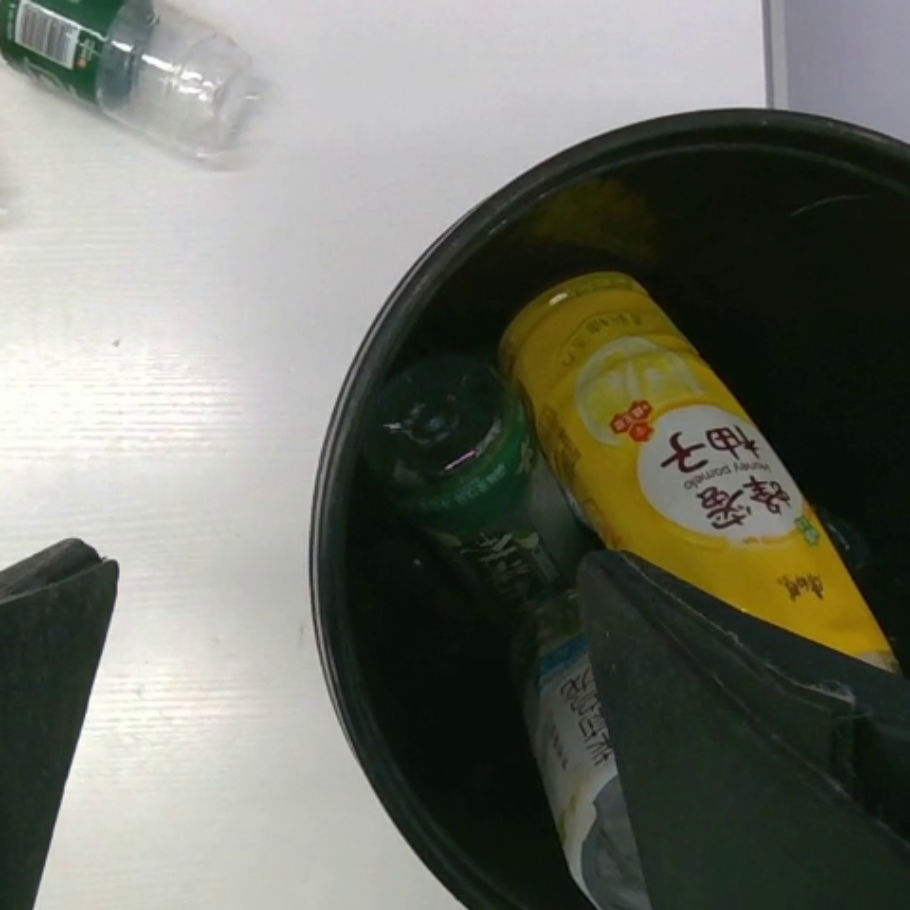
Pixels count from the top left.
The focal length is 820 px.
If a hook dragged the bin @ (895,327) horizontally until it lined up with the picture's centre, would it move right or left?
A) left
B) right
A
From the viewpoint of someone looking out from the camera, is the bin @ (895,327) on their left or right?
A) left
B) right
B
If the photo were flipped vertically, which side would the yellow bottle @ (666,463) be on, left or right?
A) right
B) left
A
